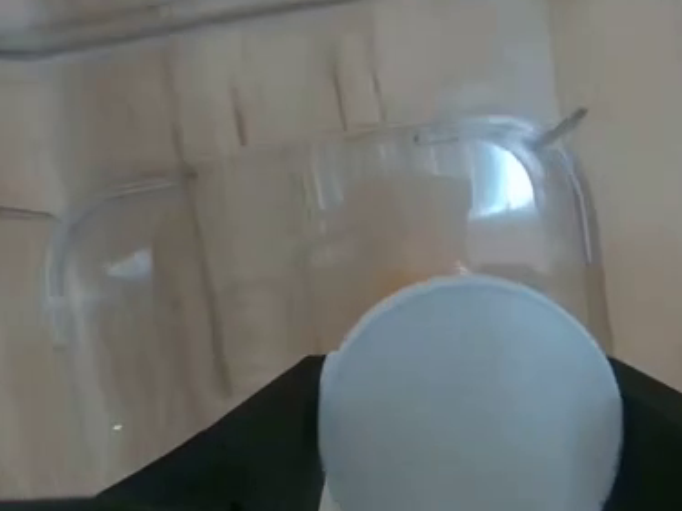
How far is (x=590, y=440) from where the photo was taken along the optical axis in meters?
0.08

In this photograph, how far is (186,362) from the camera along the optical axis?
16.1cm

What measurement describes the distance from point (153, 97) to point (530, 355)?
12.2 centimetres

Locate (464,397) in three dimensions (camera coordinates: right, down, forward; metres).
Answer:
(0.018, 0.020, 0.082)

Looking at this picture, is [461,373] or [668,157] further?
[668,157]

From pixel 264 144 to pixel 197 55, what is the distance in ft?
0.10

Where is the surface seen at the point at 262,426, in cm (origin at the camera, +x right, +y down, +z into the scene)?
(-1.0, 2.3, 7.8)

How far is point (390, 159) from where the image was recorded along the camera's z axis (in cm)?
15.6

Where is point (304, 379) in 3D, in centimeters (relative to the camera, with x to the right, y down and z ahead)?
(-0.6, 2.0, 9.5)

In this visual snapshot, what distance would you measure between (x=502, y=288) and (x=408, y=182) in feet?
0.26

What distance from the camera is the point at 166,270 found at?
6.33 inches

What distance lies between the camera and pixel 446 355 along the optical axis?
3.25 inches

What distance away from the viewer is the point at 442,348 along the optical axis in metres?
0.08

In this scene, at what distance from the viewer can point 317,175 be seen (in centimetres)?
15.7

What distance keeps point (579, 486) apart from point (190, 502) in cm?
5.4

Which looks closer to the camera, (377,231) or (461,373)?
(461,373)

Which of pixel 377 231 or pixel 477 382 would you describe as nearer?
pixel 477 382

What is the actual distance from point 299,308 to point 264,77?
0.06 meters

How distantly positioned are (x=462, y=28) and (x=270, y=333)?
0.10m

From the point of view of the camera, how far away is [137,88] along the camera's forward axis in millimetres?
160

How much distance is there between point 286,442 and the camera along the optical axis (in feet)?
0.27
